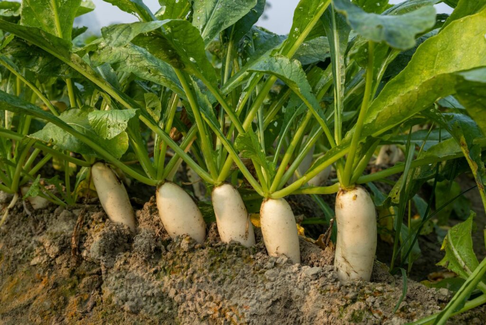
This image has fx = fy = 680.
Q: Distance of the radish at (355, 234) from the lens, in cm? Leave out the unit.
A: 108.9
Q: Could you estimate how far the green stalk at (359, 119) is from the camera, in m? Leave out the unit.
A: 0.996
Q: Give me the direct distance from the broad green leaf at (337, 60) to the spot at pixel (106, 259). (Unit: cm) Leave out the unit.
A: 53.4
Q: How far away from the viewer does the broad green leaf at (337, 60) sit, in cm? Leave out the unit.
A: 111.3
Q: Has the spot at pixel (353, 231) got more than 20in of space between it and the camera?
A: yes
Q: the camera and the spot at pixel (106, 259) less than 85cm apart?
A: no
